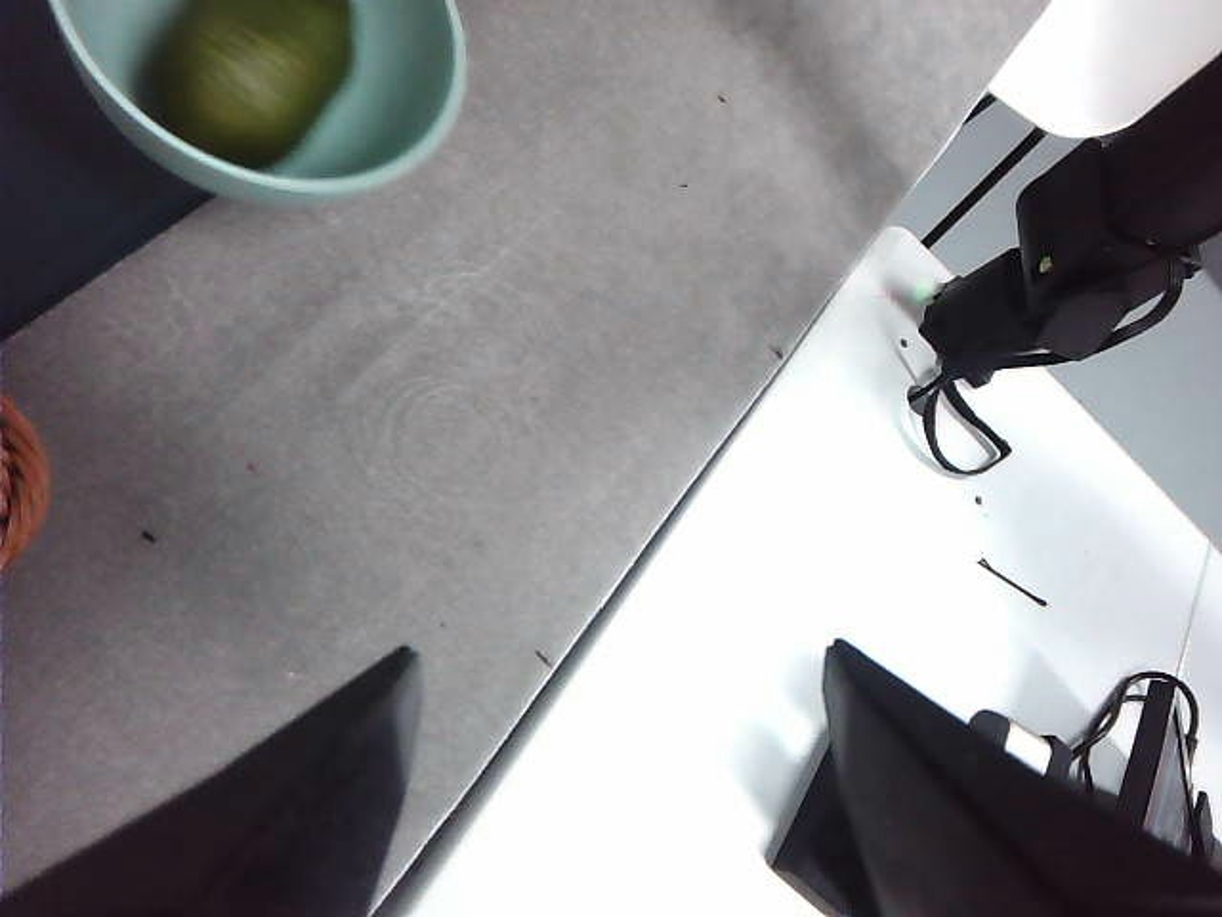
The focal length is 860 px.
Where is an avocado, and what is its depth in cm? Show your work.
Location: (252, 71)
Edge pixels: (144, 85), (340, 85)
Size in pixels = 340 - 144 = 196 px
Physical size ≈ 7.3 cm
Distance = focal length · physical size / size in pixels = 860 · 7.3 / 196 = 32.0 cm
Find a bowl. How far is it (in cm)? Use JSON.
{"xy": [373, 123], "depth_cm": 35.8}
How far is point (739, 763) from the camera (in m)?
0.402
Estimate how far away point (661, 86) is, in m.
0.504
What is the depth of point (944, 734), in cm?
9.2
